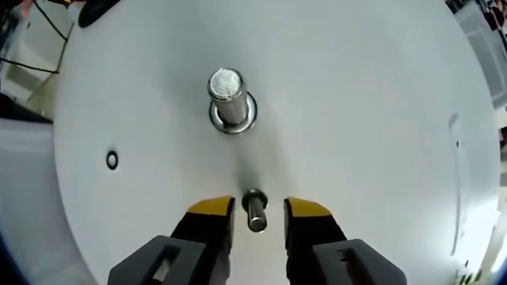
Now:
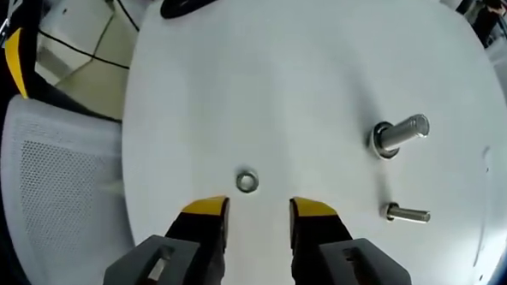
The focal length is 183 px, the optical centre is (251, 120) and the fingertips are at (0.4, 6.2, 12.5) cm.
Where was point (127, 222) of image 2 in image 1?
[65, 216]
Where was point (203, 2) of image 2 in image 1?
[109, 5]
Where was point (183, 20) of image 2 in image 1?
[97, 24]
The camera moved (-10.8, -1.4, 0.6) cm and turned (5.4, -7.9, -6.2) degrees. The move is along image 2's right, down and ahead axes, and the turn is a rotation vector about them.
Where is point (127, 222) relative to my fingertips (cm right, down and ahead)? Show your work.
Match in image 1: (65, 216)
Lens distortion: too large to triangulate
Depth by eye ≈ 14.4 cm
Right of the camera ≈ -13.8 cm
Down from the camera ≈ 11.3 cm
Offset = (right, down, depth) − fingertips = (-13.8, 11.3, 14.4) − (0.4, 6.2, 12.5) = (-14.2, 5.1, 1.9) cm
Between the fingers? no
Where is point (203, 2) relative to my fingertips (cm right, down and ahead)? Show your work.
Match in image 1: (109, 5)
Lens distortion: too large to triangulate
Depth by eye ≈ 21.8 cm
Right of the camera ≈ -6.9 cm
Down from the camera ≈ -17.1 cm
Offset = (right, down, depth) − fingertips = (-6.9, -17.1, 21.8) − (0.4, 6.2, 12.5) = (-7.3, -23.3, 9.3) cm
Between the fingers? no
